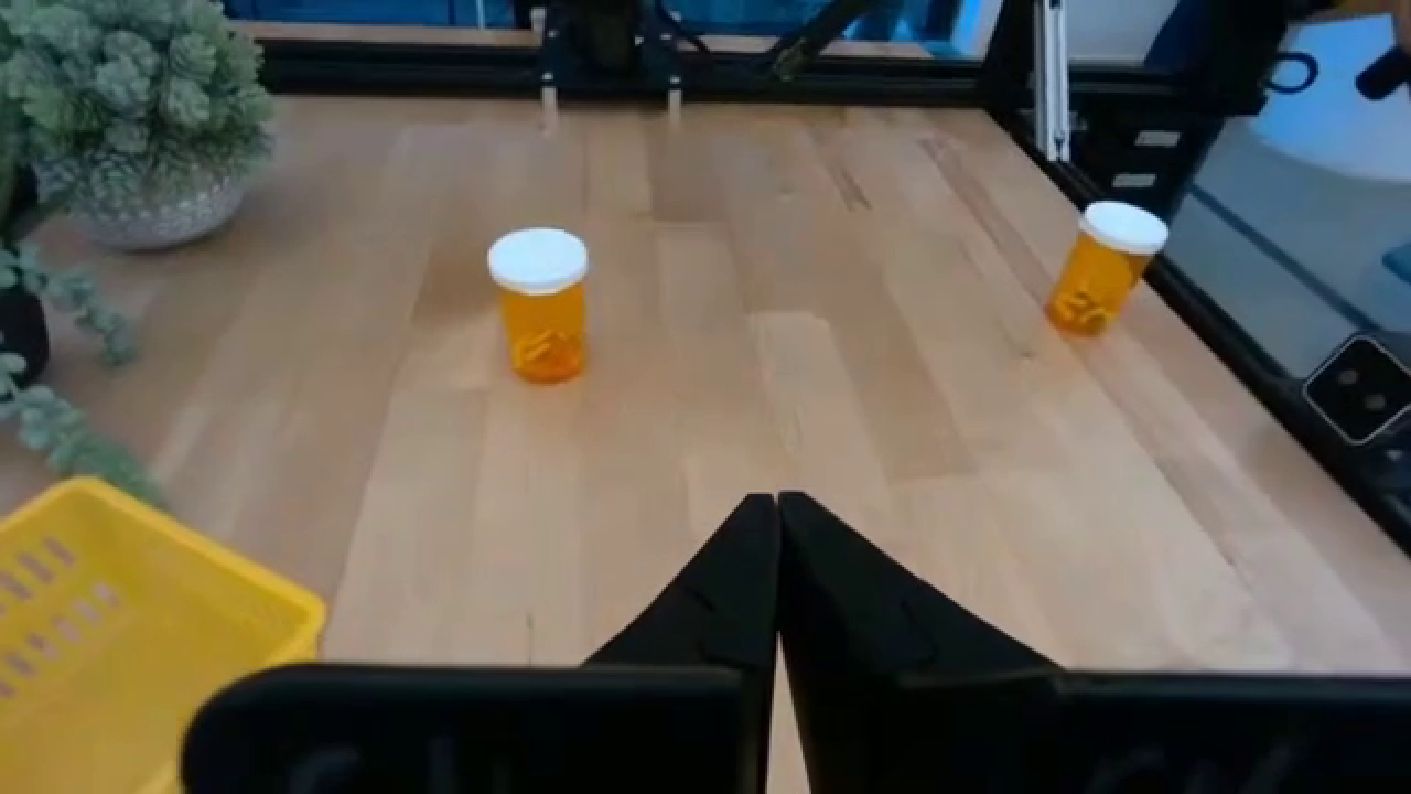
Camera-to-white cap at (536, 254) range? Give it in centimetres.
33 centimetres

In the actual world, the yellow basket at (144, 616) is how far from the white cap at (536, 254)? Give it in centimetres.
20 centimetres

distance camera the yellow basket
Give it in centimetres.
25 centimetres

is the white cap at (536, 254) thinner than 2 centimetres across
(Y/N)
N

